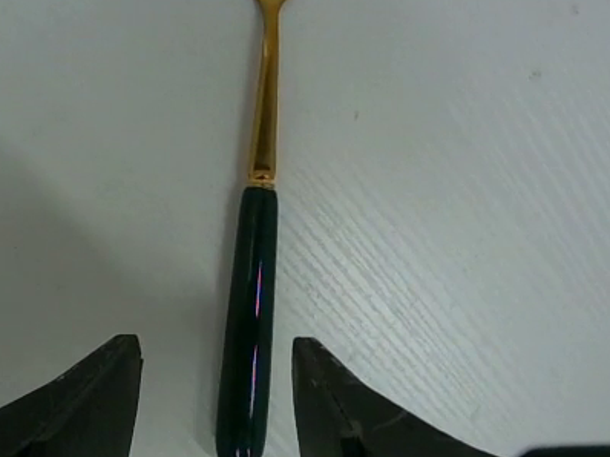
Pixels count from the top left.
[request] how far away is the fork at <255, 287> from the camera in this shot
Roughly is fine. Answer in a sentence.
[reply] From the lens, the fork at <255, 287> is about 17 centimetres away.
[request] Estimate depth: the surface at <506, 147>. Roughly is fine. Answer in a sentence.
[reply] Looking through the camera, the surface at <506, 147> is about 20 centimetres away.
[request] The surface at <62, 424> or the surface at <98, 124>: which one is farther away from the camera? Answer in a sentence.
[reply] When the surface at <62, 424> and the surface at <98, 124> are compared by camera distance, the farther is the surface at <98, 124>.
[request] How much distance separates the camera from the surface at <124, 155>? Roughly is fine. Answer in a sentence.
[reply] From the viewpoint of this photo, the surface at <124, 155> is 16 centimetres away.
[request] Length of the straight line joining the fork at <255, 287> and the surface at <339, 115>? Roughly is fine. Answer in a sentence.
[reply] Measured point to point, the fork at <255, 287> and the surface at <339, 115> are 6 centimetres apart.
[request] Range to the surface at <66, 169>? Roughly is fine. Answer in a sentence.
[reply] Looking through the camera, the surface at <66, 169> is about 16 centimetres away.
